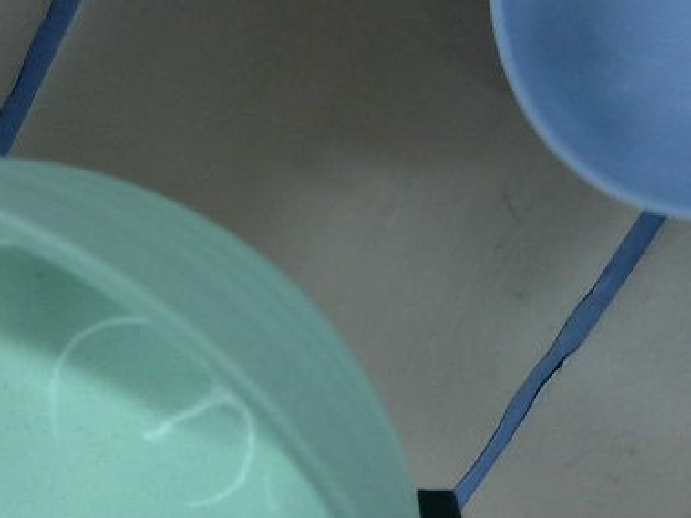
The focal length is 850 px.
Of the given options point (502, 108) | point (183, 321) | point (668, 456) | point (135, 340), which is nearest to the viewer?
point (183, 321)

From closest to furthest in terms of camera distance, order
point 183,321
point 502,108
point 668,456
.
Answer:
1. point 183,321
2. point 502,108
3. point 668,456

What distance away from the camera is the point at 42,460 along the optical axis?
18.3 cm

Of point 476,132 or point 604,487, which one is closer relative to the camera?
point 476,132

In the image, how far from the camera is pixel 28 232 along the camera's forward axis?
129 millimetres

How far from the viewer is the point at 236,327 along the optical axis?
138mm

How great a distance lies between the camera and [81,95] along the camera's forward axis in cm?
32.6

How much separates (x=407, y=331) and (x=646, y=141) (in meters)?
0.118

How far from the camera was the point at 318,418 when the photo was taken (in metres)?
0.138

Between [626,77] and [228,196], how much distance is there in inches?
6.18

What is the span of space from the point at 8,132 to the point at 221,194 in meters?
0.087

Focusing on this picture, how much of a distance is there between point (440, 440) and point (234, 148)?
0.149 meters

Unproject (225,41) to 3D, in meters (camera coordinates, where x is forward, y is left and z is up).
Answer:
(0.321, 0.046, 0.083)

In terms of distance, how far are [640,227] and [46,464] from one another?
0.802ft

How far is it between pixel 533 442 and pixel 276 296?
0.765 ft

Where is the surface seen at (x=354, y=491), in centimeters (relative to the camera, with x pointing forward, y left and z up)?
(13.2, -0.1, -3.6)

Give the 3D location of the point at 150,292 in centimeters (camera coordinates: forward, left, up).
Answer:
(12.9, 3.0, -0.5)

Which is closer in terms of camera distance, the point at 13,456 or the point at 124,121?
the point at 13,456

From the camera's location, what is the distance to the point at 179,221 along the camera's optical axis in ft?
0.529

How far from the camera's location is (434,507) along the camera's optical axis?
0.151 m

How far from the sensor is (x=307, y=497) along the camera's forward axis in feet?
0.562

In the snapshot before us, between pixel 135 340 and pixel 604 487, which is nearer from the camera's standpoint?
pixel 135 340

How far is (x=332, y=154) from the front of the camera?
0.330m
